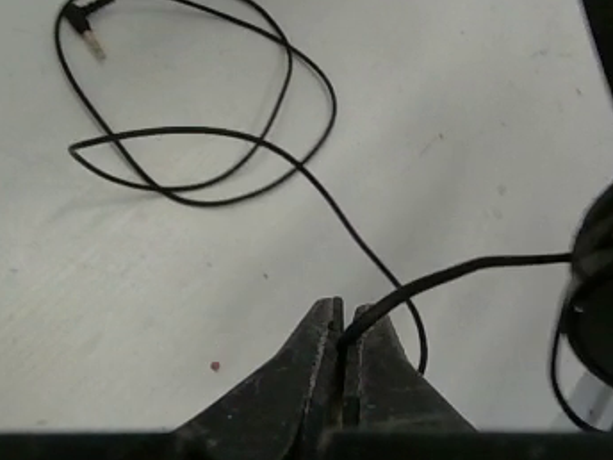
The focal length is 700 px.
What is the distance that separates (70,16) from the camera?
0.339 m

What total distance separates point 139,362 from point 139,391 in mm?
12

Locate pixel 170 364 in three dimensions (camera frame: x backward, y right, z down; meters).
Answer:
(-0.318, -0.060, 0.060)

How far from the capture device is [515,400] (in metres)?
0.373

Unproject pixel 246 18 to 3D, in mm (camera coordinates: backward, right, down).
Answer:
(-374, -31, -111)

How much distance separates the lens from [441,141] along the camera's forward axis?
1.302ft

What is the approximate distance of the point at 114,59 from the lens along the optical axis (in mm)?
345

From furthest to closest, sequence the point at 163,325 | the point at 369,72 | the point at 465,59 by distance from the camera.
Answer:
1. the point at 465,59
2. the point at 369,72
3. the point at 163,325

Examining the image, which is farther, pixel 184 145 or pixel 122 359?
pixel 184 145

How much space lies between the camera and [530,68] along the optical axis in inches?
17.07

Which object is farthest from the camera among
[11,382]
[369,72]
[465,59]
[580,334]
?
[465,59]

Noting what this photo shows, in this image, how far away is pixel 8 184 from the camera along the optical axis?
31.5 cm

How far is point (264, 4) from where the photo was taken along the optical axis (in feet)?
1.246

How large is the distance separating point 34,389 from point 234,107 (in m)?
0.160

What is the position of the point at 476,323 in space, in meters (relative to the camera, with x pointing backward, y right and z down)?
(-0.376, 0.093, 0.051)

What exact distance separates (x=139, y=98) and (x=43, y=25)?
53mm

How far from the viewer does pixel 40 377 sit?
0.985ft

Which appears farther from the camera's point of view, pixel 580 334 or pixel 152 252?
pixel 152 252

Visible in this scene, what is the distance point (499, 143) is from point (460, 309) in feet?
0.350

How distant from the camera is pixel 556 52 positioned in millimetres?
445

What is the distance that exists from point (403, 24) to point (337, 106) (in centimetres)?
7.3

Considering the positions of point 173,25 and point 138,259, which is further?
point 173,25
